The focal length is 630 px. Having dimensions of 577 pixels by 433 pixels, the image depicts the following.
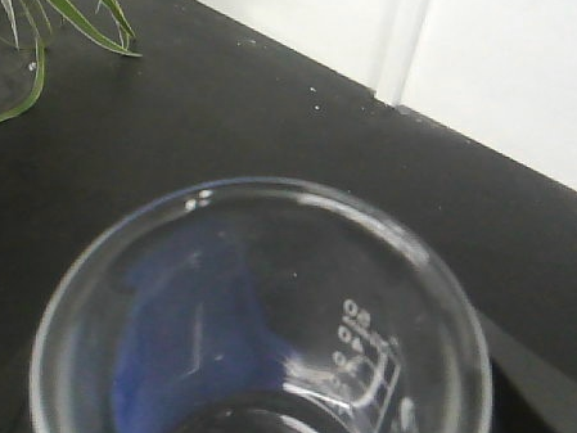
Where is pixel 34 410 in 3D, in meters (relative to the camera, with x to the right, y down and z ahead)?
(-0.034, 0.026, 0.085)

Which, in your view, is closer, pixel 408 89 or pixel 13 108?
pixel 13 108

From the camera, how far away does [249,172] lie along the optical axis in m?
0.616

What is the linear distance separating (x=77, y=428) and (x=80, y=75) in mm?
681

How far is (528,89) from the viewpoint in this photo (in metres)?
0.619

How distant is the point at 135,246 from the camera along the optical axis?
4.14 inches

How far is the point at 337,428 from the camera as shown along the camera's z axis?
0.115 metres

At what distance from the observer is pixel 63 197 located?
0.551m

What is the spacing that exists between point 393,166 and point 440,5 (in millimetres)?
170

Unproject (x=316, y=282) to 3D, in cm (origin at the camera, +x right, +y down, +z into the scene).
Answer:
(0.5, 1.2, 11.5)

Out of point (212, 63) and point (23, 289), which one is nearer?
point (23, 289)

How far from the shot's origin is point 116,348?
0.103 meters

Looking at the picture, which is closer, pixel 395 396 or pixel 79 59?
pixel 395 396

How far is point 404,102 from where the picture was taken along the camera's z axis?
0.715m

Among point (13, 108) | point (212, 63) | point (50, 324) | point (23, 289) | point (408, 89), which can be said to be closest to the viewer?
point (50, 324)

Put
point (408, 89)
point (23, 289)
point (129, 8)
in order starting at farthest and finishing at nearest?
1. point (129, 8)
2. point (408, 89)
3. point (23, 289)

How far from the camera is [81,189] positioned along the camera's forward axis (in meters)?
0.563

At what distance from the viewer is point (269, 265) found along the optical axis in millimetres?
115

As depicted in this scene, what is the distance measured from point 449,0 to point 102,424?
625 mm

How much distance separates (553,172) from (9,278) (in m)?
0.500

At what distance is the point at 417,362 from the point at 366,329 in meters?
0.012

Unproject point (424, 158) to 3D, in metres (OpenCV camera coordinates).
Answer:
(0.143, -0.061, 0.677)
